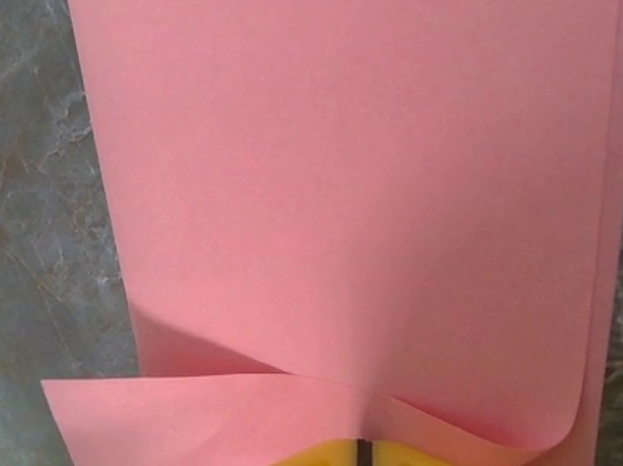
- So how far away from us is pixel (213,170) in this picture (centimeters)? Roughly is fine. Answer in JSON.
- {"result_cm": 10}
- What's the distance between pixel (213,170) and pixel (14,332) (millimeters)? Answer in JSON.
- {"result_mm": 123}
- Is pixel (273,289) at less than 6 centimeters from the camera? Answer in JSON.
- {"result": false}
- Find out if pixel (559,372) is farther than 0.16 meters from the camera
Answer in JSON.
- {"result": false}
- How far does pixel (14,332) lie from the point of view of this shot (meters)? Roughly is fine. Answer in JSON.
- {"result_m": 0.19}
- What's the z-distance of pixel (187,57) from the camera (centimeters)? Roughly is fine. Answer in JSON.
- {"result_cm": 10}
